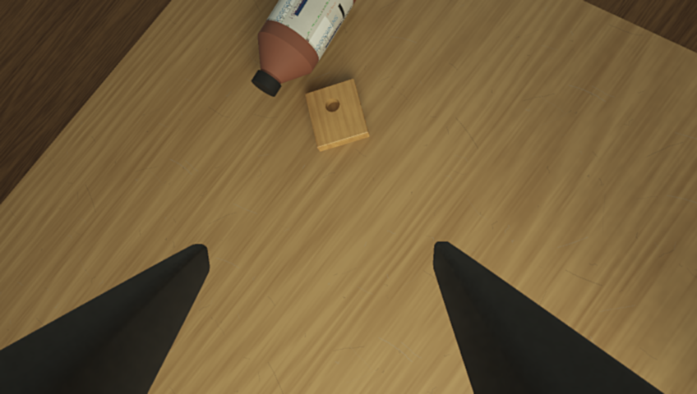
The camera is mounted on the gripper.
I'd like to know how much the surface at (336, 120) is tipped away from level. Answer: About 0 deg.
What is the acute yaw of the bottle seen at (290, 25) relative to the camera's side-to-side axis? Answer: About 59 deg.
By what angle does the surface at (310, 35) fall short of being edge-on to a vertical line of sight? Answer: About 36 deg.
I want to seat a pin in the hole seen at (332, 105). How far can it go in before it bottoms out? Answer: About 0.9 cm.
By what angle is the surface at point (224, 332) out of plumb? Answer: About 90 deg.
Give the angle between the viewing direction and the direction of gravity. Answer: About 17 deg.
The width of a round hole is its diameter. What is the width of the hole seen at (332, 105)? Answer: About 1.6 cm.
